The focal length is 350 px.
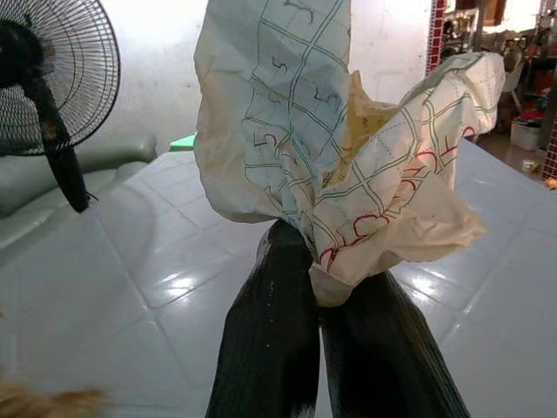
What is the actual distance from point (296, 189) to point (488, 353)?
267 mm

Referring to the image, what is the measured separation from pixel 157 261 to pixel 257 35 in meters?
0.376

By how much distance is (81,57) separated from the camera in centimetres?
74.3

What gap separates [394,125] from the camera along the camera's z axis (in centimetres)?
6.9

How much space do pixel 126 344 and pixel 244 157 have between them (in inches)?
10.55

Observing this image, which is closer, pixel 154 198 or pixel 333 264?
pixel 333 264

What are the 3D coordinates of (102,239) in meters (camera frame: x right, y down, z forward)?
(-0.251, 0.042, 0.504)

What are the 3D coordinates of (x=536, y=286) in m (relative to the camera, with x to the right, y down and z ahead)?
(0.248, 0.073, 0.339)

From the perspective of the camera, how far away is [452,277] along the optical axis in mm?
362

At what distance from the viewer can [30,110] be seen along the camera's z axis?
0.767 meters

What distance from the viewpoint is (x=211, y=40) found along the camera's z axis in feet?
0.397

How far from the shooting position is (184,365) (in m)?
0.283

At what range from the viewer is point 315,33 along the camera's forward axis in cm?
9.2

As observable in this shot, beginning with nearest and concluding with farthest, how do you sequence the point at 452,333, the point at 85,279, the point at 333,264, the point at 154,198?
the point at 333,264 < the point at 452,333 < the point at 85,279 < the point at 154,198

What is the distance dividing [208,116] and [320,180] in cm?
6.1

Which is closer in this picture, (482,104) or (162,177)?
(482,104)

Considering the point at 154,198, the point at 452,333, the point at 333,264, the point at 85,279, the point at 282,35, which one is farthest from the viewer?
the point at 154,198

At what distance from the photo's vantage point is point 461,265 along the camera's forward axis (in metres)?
0.379

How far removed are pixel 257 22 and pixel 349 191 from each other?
0.217 feet

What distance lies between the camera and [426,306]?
32.5 cm

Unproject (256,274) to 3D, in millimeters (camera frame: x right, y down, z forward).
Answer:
(-4, 12, 64)

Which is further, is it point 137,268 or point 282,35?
point 137,268

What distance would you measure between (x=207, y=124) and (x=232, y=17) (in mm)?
36
